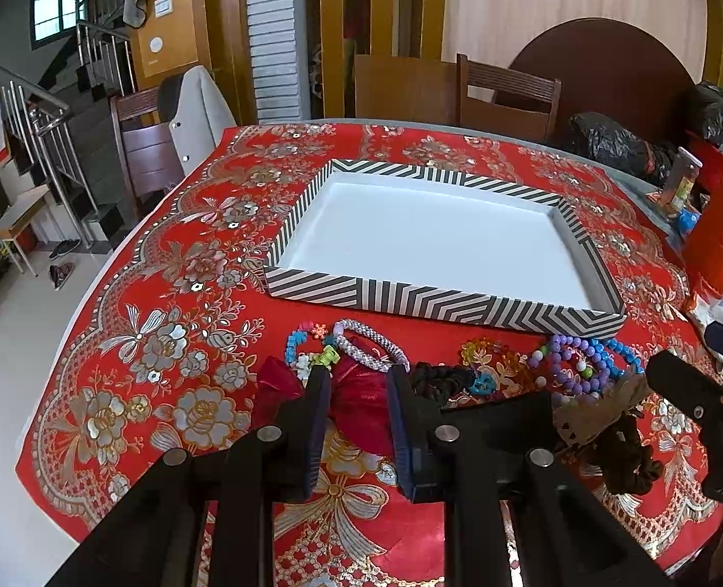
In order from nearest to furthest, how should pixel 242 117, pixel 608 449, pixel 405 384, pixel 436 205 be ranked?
pixel 405 384
pixel 608 449
pixel 436 205
pixel 242 117

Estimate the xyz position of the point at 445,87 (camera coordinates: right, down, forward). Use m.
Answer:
(0.282, -0.691, 0.860)

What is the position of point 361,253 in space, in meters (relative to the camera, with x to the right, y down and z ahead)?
(0.000, -0.040, 0.312)

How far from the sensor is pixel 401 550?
0.460ft

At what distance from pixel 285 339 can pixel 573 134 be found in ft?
3.345

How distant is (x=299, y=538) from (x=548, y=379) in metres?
0.216

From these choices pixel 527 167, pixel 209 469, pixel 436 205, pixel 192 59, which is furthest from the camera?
pixel 192 59

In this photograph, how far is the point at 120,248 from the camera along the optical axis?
33.2cm

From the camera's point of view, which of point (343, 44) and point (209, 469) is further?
point (343, 44)

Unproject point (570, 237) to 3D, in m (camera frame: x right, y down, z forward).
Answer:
(0.265, -0.071, 0.329)

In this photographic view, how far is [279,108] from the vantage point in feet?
3.416

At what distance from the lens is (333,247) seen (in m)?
0.319

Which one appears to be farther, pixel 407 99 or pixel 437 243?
pixel 407 99

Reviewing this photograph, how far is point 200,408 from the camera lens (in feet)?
0.655

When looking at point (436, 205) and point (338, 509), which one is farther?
point (436, 205)

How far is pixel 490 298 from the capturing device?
0.218m

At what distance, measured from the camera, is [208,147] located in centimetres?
82.3

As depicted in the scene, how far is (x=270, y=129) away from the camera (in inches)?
22.35

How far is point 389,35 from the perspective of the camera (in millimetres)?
808

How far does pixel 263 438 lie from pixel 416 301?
7.03 inches

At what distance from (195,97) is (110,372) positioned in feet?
2.896

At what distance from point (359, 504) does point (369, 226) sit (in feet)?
0.900

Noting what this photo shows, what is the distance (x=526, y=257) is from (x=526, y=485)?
1.006ft
